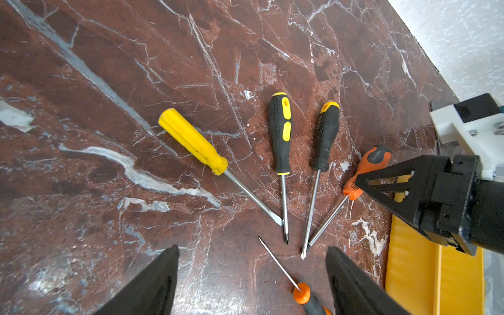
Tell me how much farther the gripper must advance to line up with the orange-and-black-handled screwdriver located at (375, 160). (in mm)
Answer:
160 mm.
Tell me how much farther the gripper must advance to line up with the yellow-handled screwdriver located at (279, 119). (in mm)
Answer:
120 mm.
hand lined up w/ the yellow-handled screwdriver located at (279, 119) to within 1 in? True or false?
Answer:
False.
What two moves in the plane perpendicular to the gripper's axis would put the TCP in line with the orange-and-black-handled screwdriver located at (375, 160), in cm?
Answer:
Right: 17.8 cm / down: 3.0 cm.
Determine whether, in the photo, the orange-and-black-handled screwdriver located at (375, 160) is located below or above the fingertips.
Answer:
Above.
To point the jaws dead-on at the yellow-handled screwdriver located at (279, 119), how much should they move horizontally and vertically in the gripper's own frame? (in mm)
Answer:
Right: 30 mm / up: 36 mm.
